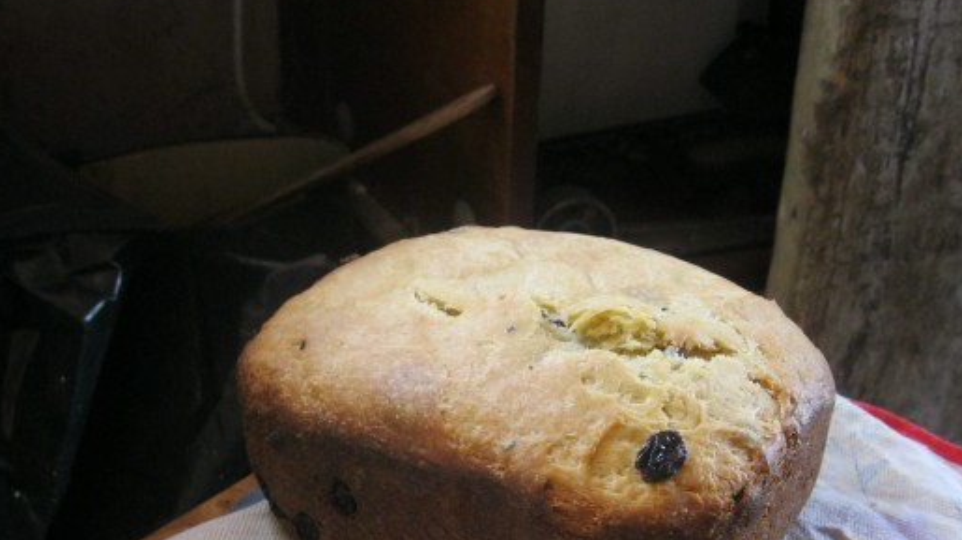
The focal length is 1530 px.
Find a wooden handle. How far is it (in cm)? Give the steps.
Pixel: (372, 148)
Opposite edges: (215, 223), (495, 92)
Apparent span = √((495 − 215)² + (223 − 92)²) = 309 px
Actual span ≈ 16.5 cm
Depth = focal length × actual span ÷ apparent span = 1530 × 16.5 ÷ 309 = 81.7 cm
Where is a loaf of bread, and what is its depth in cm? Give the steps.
Pixel: (537, 436)
Opposite edges: (245, 397), (817, 469)
Apparent span = √((817 − 245)² + (469 − 397)²) = 577 px
Actual span ≈ 17.8 cm
Depth = focal length × actual span ÷ apparent span = 1530 × 17.8 ÷ 577 = 47.2 cm
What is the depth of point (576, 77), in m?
1.057
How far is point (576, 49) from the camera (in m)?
1.041
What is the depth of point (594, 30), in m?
1.042
